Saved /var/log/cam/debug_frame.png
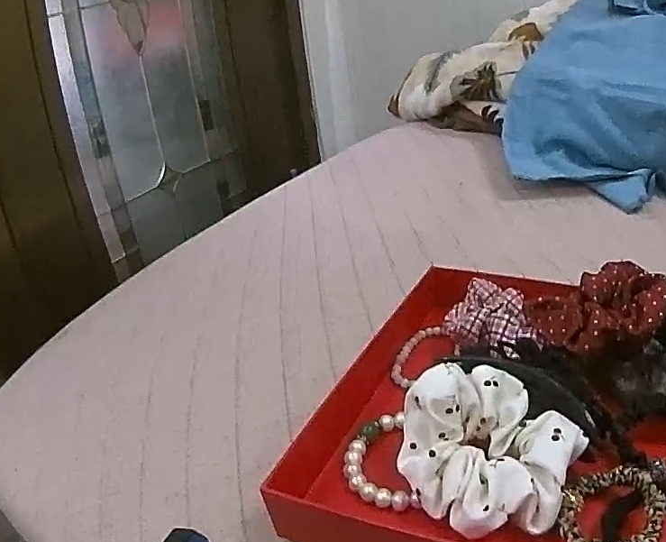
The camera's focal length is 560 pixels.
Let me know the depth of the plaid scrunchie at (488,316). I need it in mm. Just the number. 342
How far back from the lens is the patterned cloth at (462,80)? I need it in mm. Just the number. 818
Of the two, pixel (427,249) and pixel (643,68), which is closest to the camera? pixel (427,249)
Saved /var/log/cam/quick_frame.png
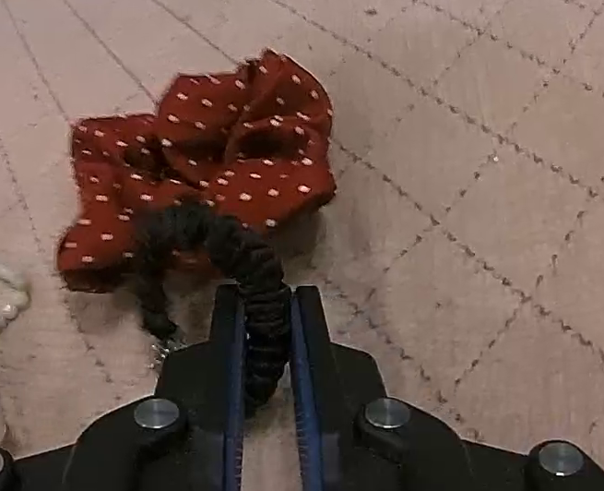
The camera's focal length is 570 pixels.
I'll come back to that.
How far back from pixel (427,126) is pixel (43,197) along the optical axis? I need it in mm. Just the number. 34
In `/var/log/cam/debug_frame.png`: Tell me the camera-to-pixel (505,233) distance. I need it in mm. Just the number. 547
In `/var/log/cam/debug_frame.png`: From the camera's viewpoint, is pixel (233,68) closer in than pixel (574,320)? Nope
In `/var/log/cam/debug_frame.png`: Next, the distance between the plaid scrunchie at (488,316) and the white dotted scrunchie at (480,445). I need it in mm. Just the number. 103
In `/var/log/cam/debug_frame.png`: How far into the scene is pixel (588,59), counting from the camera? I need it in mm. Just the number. 703
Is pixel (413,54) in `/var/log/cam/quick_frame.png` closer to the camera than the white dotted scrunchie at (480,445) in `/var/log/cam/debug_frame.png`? Yep
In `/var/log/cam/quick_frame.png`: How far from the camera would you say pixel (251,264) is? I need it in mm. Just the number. 117
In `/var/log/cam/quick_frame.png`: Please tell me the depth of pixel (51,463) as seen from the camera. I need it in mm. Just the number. 72
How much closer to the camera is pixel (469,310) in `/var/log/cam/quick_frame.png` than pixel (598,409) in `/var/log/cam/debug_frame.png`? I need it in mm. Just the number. 114
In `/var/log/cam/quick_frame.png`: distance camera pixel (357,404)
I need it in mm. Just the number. 88
